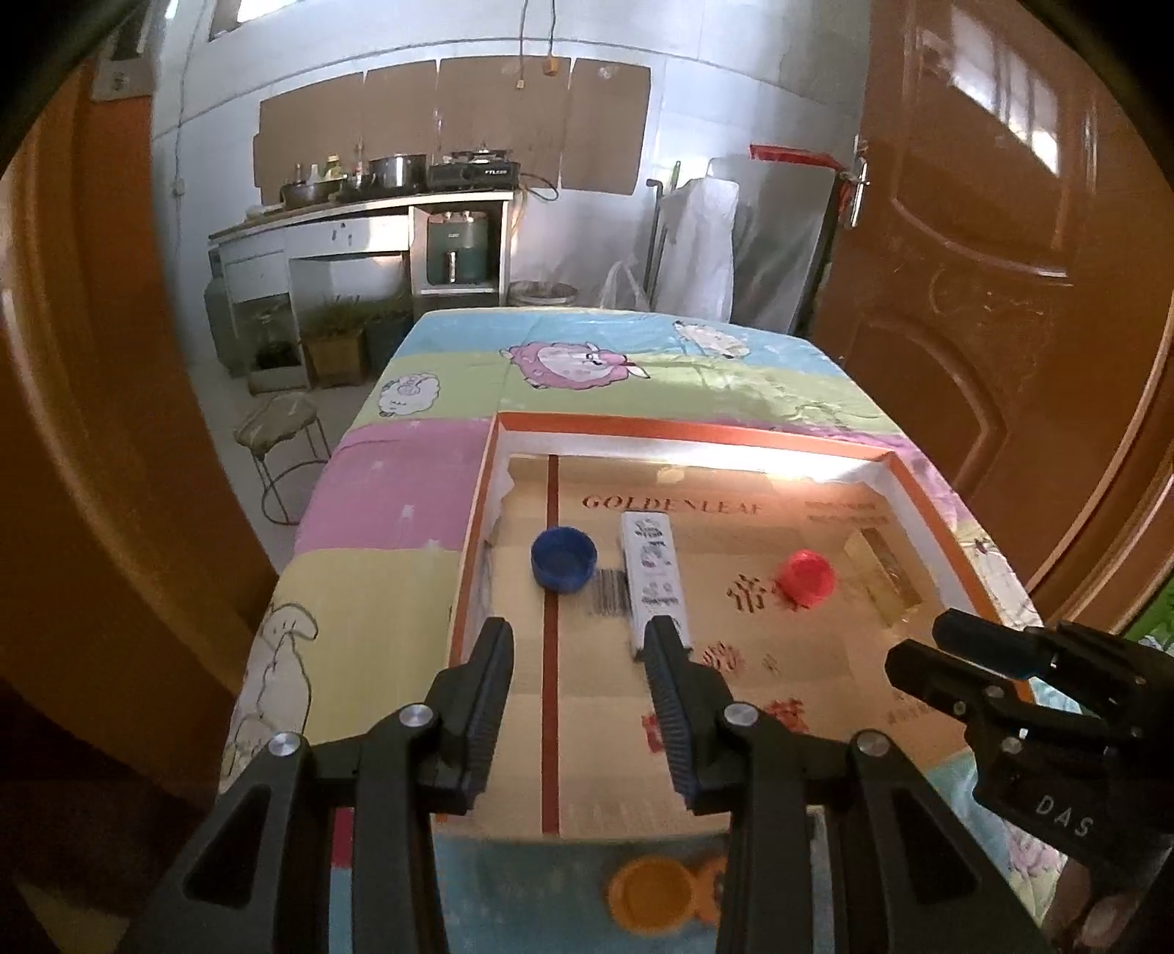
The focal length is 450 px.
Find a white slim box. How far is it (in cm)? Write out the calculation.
Location: (652, 577)
Edges: (627, 582), (680, 574)
Size in pixels = √((680 − 627)² + (582 − 574)²) = 54 px
Actual size ≈ 2.5 cm
Depth = focal length × actual size / size in pixels = 450 × 2.5 / 54 = 20.8 cm
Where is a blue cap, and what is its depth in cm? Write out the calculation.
Location: (563, 559)
Edges: (563, 526), (563, 594)
Size in pixels = 594 − 526 = 68 px
Actual size ≈ 3.2 cm
Depth = focal length × actual size / size in pixels = 450 × 3.2 / 68 = 21.2 cm
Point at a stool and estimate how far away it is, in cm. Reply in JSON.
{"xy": [279, 421], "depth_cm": 95.0}
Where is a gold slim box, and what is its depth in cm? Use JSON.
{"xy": [887, 574], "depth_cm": 20.9}
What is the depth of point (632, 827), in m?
0.136
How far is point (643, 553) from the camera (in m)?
0.211
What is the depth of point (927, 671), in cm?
11.4
